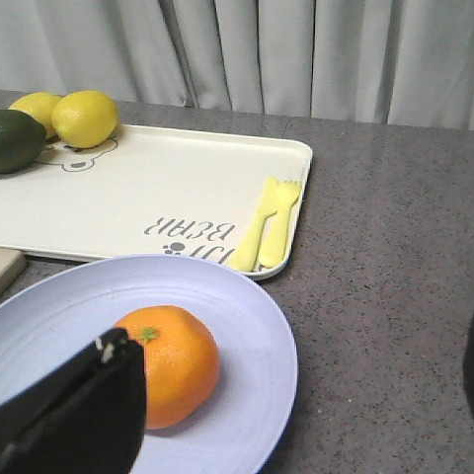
(1) What is the lateral distance, with direction, from the gripper tips to the plate at (x=39, y=328)?
Solution: left 19.0cm
(2) How far should the hand move laterally to line up with the wooden cutting board at (x=1, y=266)?
Solution: left 24.7cm
(3) Robot self-check: advance 50cm in gripper direction; still short of the plate at (x=39, y=328)?
Solution: no
(4) Would the hand remain short of the wooden cutting board at (x=1, y=266) following a 49cm forward move along its axis?
Solution: no
